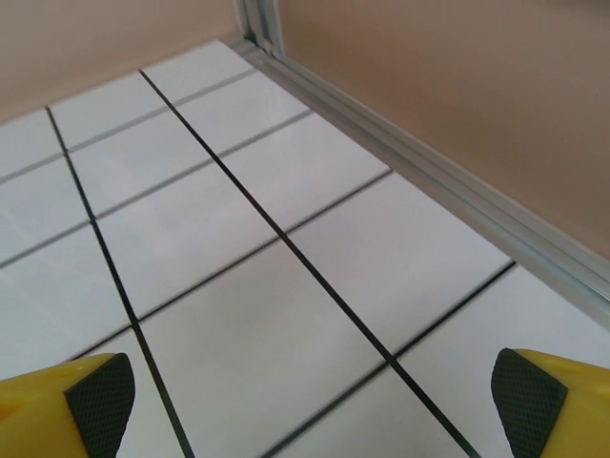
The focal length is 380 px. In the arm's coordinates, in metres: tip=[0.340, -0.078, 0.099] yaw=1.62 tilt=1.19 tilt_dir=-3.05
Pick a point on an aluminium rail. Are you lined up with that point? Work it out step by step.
Aluminium rail: pixel (429, 186)
Going straight down, the gripper lands at: (338, 451)
Error right in the image ≈ 0.072 m
Error up in the image ≈ 0.156 m
Image right, in the arm's axes = (cos(yaw), sin(yaw)) = (cos(1.62), sin(1.62)) = (-0.049, 0.999)
Image up, in the arm's axes = (-sin(yaw), cos(yaw)) = (-0.999, -0.049)
Move = error right * image right + error up * image up = 0.072 * (-0.049, 0.999) + 0.156 * (-0.999, -0.049) = (-0.159, 0.064) m
New position = tip + move = (0.340, -0.078) + (-0.159, 0.064) = (0.181, -0.014) m
Length of the move = sqrt((-0.159)^2 + 0.064^2) = 0.171 m
Lined up (within 0.02 m)? 0.171 >= 0.02, so no
